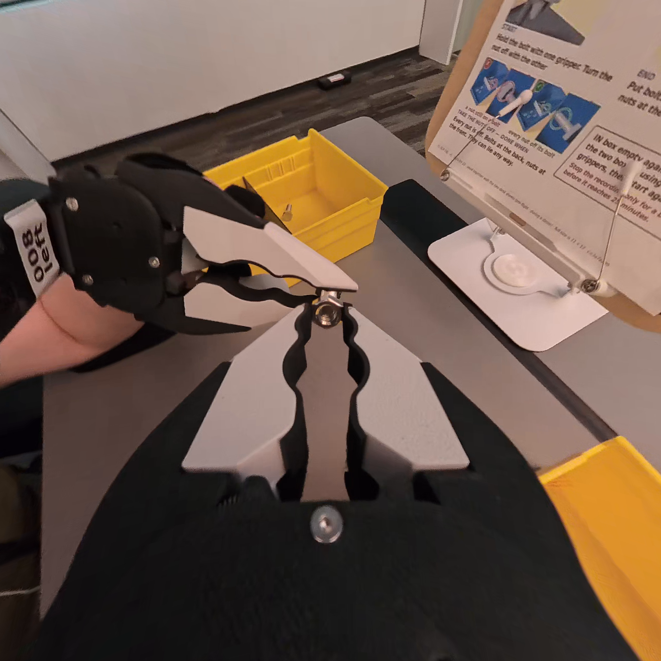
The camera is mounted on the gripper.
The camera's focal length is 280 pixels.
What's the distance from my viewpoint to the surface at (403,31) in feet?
around 8 ft
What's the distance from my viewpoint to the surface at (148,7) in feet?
around 6 ft
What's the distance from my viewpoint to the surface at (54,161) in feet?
around 7 ft
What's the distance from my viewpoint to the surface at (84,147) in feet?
around 7 ft
